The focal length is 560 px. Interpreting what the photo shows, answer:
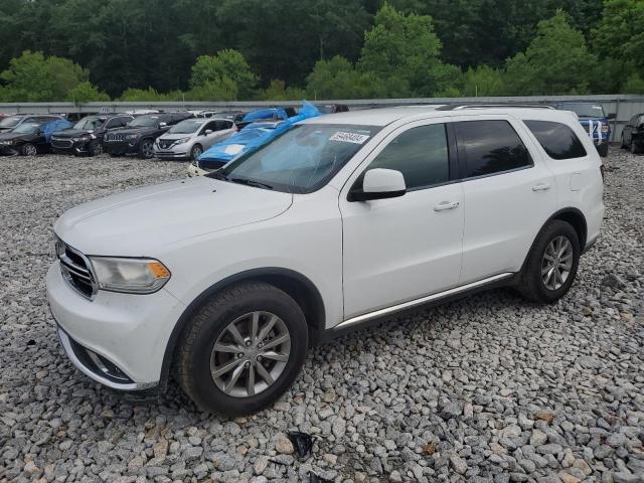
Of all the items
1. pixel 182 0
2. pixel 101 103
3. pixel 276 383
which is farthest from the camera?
pixel 182 0

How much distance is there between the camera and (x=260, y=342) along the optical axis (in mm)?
3211

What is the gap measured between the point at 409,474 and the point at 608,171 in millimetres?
12525

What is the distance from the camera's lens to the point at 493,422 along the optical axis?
326cm

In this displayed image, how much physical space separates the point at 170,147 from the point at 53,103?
108 ft

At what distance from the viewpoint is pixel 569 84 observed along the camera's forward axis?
30156 mm

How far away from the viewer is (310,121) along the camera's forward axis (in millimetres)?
4523

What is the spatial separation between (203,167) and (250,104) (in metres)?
27.2

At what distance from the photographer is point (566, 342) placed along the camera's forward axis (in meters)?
4.24

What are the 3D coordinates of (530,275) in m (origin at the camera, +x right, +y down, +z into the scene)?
(1.73, 0.28, 4.62)

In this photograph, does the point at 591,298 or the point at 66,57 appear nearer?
the point at 591,298

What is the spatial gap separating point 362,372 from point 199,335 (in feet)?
4.41

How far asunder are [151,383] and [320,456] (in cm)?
98

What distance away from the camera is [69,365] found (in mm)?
3973

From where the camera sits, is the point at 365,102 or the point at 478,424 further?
the point at 365,102

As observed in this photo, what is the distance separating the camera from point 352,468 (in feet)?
9.59

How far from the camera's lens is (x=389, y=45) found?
44281mm

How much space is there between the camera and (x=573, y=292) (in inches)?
207

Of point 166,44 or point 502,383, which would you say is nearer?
point 502,383

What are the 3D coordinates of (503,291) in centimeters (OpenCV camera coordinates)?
(171, 47, 526)

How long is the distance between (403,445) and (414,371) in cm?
82

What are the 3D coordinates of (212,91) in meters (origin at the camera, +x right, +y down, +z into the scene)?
(-8.95, -12.33, 45.75)

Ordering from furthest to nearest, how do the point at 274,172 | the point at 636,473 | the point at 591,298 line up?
the point at 591,298 > the point at 274,172 > the point at 636,473
